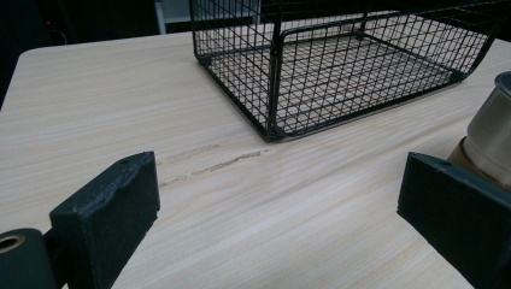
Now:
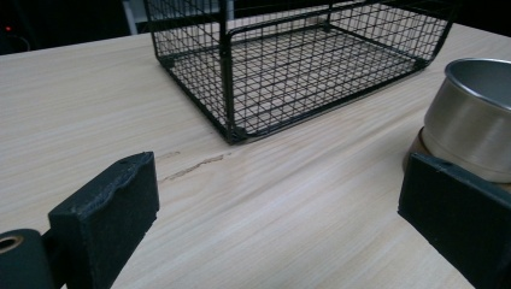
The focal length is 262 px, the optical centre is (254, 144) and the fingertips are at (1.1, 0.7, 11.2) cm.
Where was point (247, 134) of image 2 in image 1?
[285, 133]
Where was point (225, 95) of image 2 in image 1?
[270, 93]
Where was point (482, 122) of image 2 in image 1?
out of view
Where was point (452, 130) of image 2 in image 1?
[499, 140]
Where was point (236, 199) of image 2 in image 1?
[274, 193]
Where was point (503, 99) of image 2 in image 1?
out of view
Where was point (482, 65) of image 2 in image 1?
out of view
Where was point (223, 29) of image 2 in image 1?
[277, 29]
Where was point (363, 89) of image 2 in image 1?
[398, 98]
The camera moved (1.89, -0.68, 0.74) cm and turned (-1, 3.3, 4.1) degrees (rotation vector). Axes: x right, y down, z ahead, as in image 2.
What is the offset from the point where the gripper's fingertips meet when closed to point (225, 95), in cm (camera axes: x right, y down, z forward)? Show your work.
In image 1: (270, 93)
Lens distortion: small
Without the rotation = (270, 93) rotated by (1, -3.3, -4.1) degrees = (251, 88)
Parallax in x = 251 - 225 = 26 px
Pixels from centre = 251 - 254 = -3 px
Depth = (focal length · move right - pixels from centre · move ahead) / parallax = (262 · 1.89 - (-3) · 0.74) / 26 = (495.18 - (-2.22)) / 26 = 497.4 / 26 = 19.1 cm
Right of the camera = (x - centre x) · depth / focal length = (225 - 254) · 19.1 / 262 = -2.1 cm
Down from the camera = (y - centre y) · depth / focal length = (95 - 144) · 19.1 / 262 = -3.6 cm
From the fingertips = (right, down, depth) - fingertips = (-2.1, -3.6, 19.1) - (1.1, 0.7, 11.2) = (-3.2, -4.3, 7.9) cm
Would the fingertips close on that exact spot? no
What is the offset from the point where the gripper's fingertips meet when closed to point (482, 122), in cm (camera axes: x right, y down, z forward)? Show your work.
In image 1: out of view, so can't triangulate
Estimated depth ≈ 14.3 cm
Right of the camera ≈ 12.6 cm
Down from the camera ≈ -1.2 cm
From the fingertips = (right, down, depth) - fingertips = (12.6, -1.2, 14.3) - (1.1, 0.7, 11.2) = (11.5, -1.9, 3.1) cm
Would the fingertips close on that exact spot? no
